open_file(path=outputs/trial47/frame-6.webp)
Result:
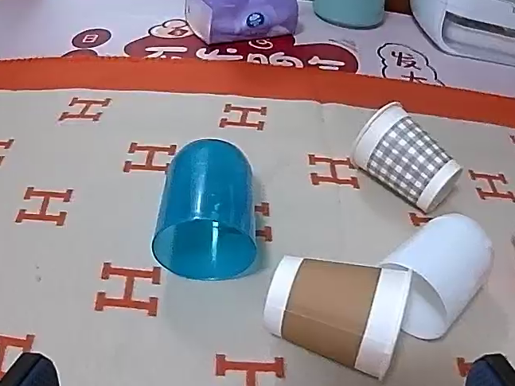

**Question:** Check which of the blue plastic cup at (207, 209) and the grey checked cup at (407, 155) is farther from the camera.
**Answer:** grey checked cup

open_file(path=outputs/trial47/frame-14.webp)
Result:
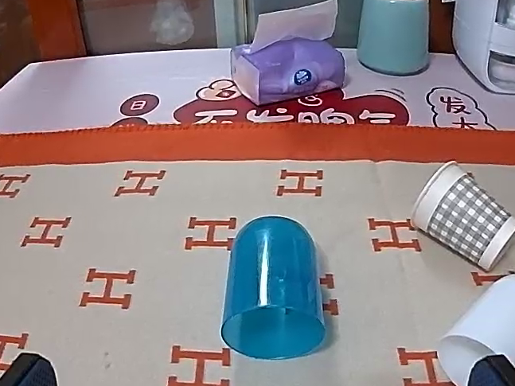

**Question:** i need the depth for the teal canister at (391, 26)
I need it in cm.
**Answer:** 66

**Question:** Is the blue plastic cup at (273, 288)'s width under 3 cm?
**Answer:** Nope.

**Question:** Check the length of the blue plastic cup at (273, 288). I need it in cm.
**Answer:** 11

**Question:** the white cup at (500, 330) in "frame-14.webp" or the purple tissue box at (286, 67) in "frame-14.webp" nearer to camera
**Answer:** white cup

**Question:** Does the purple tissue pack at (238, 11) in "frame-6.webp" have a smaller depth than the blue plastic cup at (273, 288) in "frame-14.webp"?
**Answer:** Nope.

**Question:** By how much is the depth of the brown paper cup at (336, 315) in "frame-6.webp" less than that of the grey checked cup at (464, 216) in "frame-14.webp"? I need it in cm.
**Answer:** 11

